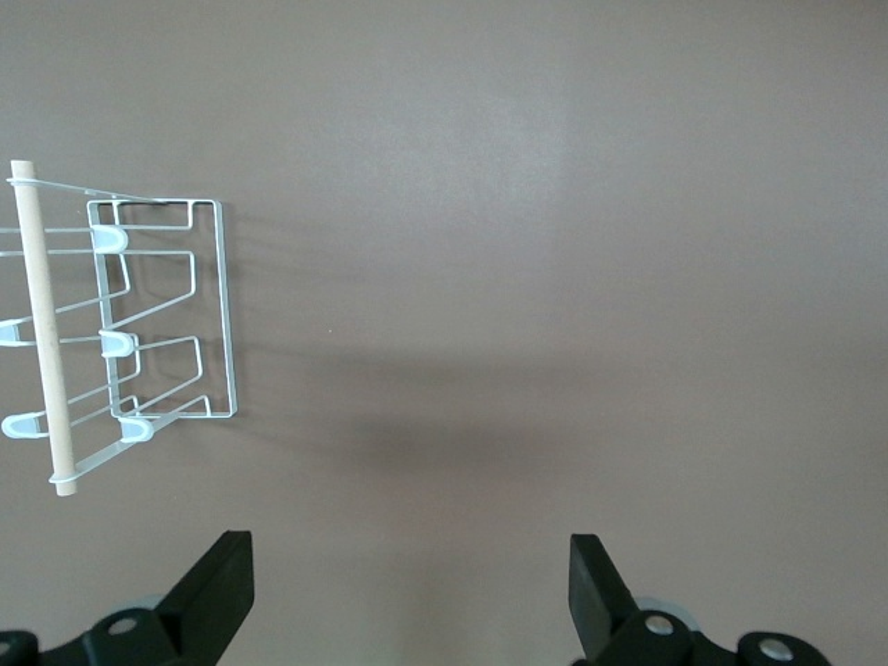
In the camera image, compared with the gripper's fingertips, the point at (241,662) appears lower.
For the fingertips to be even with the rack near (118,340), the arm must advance 24.4 cm.
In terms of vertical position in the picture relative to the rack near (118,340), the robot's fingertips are further down.
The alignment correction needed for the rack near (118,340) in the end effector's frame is 24.0 cm left and 4.0 cm up.
